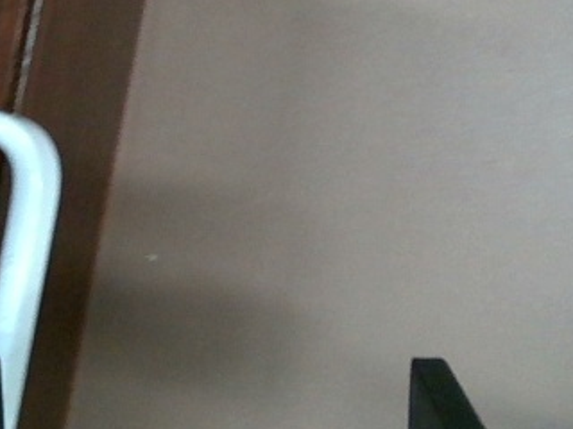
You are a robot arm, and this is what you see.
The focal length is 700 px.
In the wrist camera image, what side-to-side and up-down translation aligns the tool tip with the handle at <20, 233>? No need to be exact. Left: 0.05 m, then up: 0.04 m
